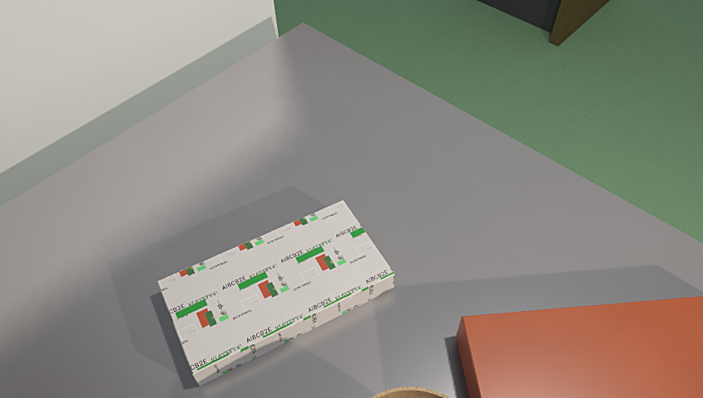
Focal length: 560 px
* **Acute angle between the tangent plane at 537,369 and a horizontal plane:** 0°
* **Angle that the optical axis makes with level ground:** 51°
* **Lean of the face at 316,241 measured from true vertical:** 90°
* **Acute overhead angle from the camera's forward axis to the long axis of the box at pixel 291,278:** 62°
